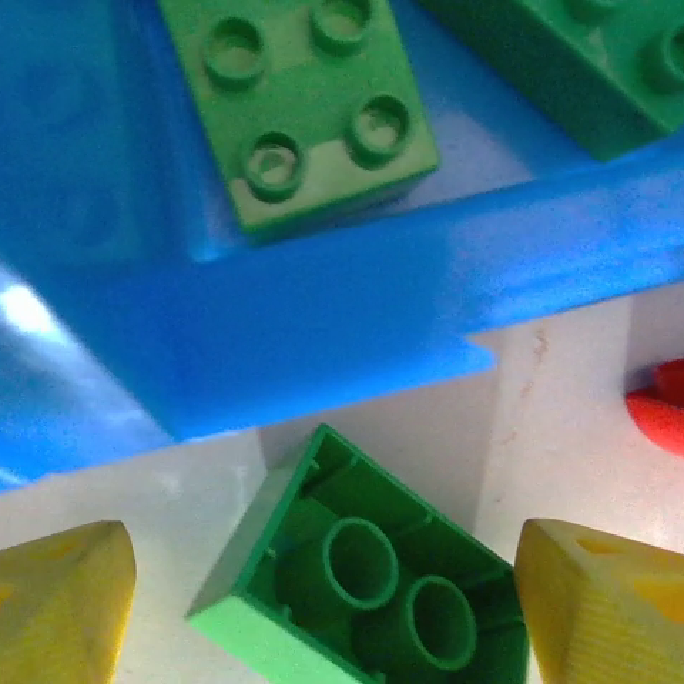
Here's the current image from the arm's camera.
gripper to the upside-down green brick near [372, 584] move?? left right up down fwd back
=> 0.3 inches right, 0.1 inches down, 0.2 inches back
